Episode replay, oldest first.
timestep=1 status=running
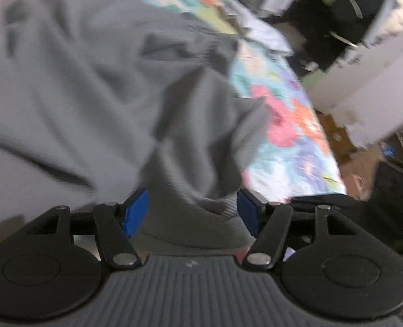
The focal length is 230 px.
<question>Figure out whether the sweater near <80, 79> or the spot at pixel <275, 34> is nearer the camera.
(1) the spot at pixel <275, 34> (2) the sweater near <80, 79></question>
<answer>2</answer>
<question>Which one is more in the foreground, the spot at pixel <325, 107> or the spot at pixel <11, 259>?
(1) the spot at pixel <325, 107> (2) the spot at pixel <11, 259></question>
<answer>2</answer>
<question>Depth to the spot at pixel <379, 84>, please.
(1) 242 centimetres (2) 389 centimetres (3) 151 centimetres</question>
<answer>1</answer>
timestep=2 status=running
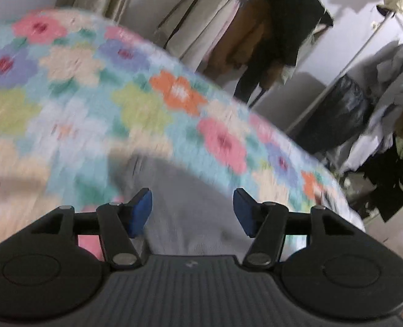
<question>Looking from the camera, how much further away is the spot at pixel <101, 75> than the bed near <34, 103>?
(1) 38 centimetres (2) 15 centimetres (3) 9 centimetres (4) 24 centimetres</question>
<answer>2</answer>
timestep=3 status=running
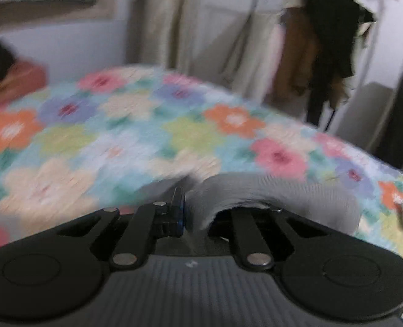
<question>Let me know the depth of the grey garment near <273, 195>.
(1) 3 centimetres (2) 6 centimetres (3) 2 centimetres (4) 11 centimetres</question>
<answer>4</answer>
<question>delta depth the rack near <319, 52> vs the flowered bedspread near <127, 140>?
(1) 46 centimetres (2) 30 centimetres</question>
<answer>1</answer>
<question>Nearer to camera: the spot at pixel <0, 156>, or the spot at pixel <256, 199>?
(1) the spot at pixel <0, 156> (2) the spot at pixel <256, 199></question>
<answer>2</answer>
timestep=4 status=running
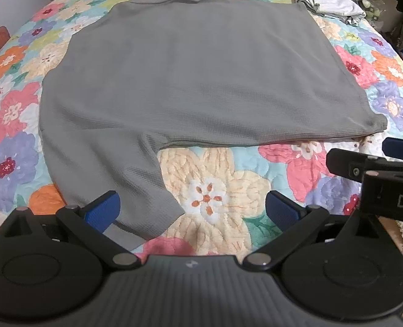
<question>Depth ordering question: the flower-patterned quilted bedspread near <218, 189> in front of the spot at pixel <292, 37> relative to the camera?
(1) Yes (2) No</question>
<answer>1</answer>
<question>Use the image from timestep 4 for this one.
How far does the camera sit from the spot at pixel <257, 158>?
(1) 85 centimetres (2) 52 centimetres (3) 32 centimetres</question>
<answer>3</answer>
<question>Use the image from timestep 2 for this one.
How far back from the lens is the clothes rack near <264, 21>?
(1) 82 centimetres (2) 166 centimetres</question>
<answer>1</answer>
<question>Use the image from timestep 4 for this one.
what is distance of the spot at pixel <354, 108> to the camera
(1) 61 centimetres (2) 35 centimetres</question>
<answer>2</answer>
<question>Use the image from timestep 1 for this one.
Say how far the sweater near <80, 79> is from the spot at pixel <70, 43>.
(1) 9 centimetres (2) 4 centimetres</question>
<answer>2</answer>
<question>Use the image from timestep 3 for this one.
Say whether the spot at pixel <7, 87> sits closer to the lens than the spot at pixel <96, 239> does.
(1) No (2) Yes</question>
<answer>1</answer>
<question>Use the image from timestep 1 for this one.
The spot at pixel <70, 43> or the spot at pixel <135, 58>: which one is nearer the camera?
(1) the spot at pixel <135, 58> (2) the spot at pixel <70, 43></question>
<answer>2</answer>
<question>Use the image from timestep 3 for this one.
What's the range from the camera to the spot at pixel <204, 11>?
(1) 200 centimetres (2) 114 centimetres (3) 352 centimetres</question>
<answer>2</answer>
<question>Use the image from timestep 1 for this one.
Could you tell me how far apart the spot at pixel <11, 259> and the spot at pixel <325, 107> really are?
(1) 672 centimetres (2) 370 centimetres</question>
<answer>2</answer>
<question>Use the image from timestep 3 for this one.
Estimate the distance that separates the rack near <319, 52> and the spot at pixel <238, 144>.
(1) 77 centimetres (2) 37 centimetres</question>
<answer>1</answer>
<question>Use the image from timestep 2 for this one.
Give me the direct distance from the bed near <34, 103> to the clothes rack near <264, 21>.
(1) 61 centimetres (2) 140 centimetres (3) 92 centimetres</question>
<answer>3</answer>
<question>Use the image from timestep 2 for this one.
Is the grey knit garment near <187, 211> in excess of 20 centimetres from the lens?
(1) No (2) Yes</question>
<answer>2</answer>
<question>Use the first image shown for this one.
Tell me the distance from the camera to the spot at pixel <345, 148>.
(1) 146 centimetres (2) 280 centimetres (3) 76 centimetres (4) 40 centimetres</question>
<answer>2</answer>
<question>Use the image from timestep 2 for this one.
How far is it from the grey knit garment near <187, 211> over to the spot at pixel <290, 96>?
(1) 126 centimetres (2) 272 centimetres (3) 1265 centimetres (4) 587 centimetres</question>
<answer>1</answer>
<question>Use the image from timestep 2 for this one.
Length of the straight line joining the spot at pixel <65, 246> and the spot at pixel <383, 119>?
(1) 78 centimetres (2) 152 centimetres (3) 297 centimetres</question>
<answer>2</answer>
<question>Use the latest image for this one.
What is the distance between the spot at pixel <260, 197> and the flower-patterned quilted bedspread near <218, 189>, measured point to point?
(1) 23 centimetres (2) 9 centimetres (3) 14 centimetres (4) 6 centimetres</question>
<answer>4</answer>
